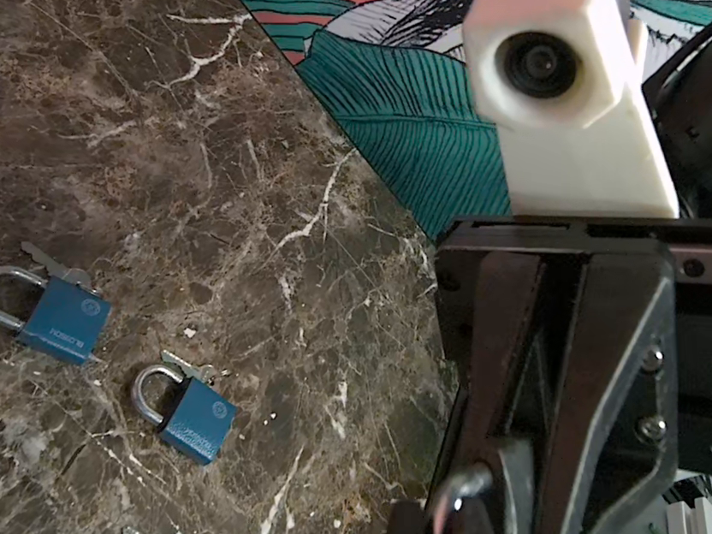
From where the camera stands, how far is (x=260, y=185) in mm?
521

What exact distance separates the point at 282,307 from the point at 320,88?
13.43 inches

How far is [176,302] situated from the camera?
0.413 m

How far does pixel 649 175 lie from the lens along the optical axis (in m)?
0.152

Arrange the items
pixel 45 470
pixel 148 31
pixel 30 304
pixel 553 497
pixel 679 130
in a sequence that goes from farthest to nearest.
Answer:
pixel 148 31
pixel 30 304
pixel 45 470
pixel 679 130
pixel 553 497

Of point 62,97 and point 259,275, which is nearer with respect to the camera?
point 62,97

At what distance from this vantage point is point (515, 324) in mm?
150

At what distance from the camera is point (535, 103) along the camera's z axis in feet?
0.442

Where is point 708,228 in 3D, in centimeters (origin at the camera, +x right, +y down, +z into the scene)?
(10.2, -1.0, 15.4)

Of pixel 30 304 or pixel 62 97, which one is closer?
pixel 30 304

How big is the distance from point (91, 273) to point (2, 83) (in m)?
0.131

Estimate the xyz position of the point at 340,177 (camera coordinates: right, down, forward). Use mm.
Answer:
(-14, -91, 610)

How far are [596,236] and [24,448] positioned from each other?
292 millimetres

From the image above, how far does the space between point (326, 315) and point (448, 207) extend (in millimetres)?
291

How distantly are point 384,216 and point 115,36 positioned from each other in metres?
0.299

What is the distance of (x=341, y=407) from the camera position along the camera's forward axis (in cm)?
47.6

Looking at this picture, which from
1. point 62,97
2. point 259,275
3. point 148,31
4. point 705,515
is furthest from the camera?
point 705,515

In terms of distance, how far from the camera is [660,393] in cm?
14.9

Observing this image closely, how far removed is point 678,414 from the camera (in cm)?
16.1

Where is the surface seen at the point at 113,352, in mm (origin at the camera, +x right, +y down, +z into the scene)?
(-139, 44, 371)

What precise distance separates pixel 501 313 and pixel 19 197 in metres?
0.324

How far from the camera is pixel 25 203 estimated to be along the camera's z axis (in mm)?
373
